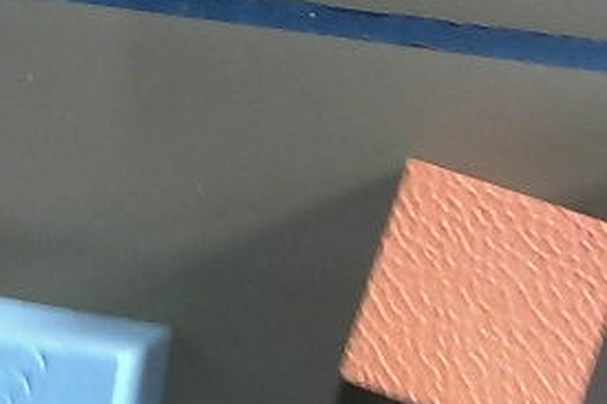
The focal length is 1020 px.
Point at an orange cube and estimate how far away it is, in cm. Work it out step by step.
Location: (495, 283)
Edge pixels: (374, 269), (598, 344)
Apparent size = √((598 - 374)² + (344 - 269)²) = 236 px
Physical size ≈ 6.0 cm
Distance = focal length · physical size / apparent size = 1020 · 6.0 / 236 = 25.9 cm
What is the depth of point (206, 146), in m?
0.325
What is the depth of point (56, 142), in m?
0.328
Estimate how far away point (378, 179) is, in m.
0.322
